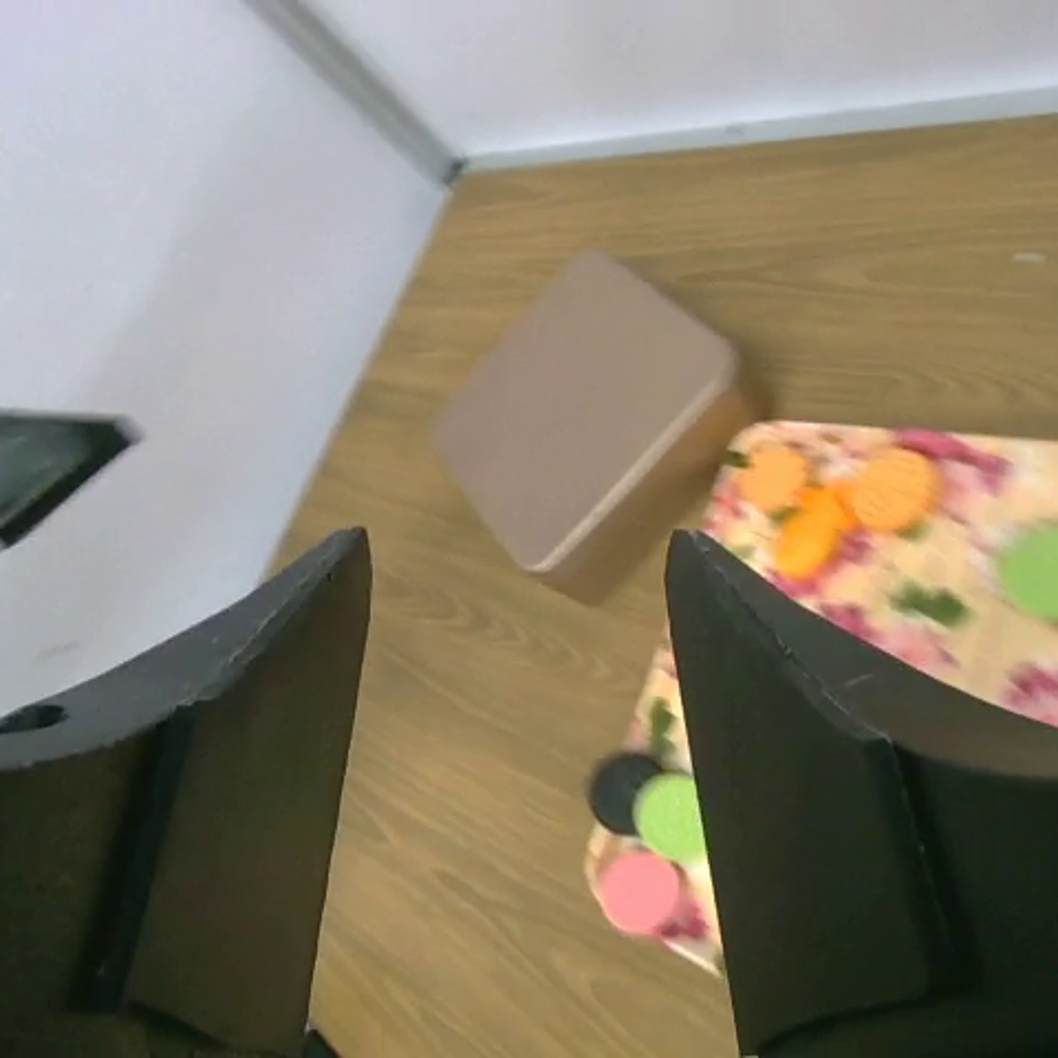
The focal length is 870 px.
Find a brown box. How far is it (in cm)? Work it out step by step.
Location: (594, 424)
Edge pixels: (495, 535), (689, 318)
Apparent size = sqrt((689 - 495)^2 + (535 - 318)^2) = 291 px
Actual size: about 19.5 cm
Depth = focal length * actual size / apparent size = 870 * 19.5 / 291 = 58.3 cm
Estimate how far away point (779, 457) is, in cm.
51.7
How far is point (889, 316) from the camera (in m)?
0.574
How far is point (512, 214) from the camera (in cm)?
91.1
